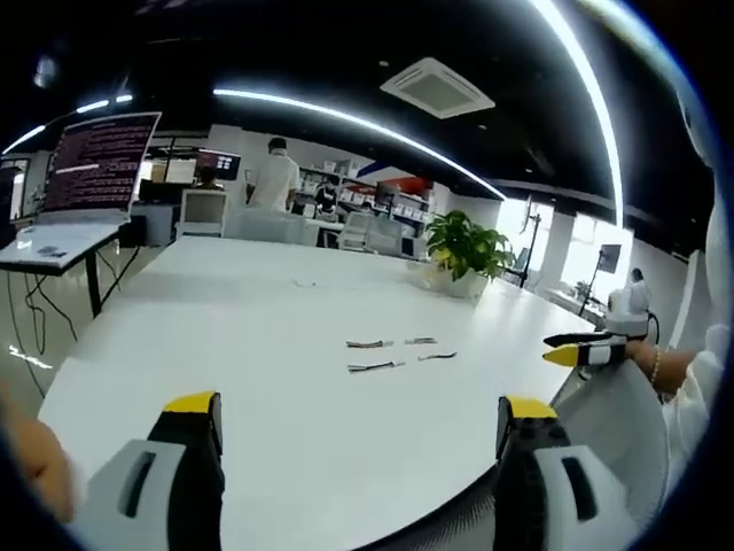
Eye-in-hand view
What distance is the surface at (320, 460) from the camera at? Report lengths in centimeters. 18.3
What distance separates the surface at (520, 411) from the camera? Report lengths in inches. 3.2
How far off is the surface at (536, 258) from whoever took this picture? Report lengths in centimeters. 458.8
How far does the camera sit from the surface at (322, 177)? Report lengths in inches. 205.5
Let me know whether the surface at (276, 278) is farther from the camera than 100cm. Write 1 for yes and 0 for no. 0
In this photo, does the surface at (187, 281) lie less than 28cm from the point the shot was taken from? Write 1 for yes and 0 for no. 0
